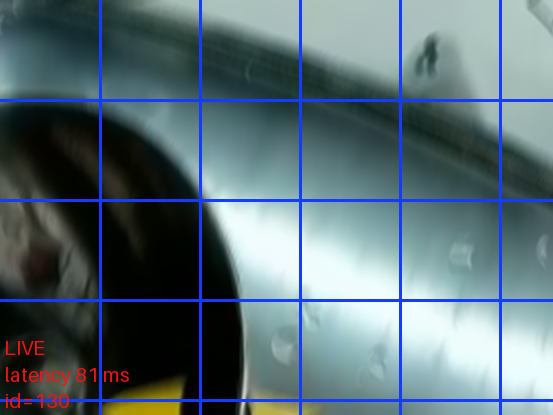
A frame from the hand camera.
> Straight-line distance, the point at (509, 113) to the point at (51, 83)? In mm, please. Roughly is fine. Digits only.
417
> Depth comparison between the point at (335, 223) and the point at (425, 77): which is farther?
point at (425, 77)
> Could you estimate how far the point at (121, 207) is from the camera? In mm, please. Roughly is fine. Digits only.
149
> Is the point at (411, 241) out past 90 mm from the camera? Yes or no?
Yes.
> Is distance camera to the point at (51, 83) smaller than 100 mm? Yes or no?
No.
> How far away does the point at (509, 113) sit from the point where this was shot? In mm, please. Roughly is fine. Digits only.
364
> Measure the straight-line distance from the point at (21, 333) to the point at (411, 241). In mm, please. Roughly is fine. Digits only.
200
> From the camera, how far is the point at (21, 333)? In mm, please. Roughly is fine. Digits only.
151
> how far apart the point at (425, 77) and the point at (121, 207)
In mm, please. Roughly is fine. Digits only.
294
